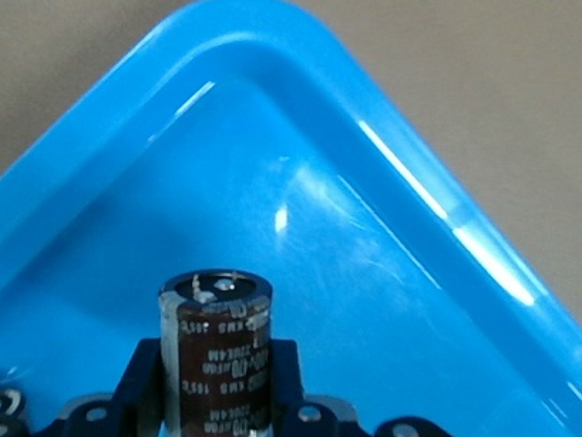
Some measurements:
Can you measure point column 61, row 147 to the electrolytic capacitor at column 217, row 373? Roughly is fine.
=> 8cm
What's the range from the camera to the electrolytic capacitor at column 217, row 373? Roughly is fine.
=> 14cm
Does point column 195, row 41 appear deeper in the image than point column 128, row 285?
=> Nope
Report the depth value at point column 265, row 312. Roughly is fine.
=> 14cm
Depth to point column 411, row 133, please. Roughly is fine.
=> 17cm
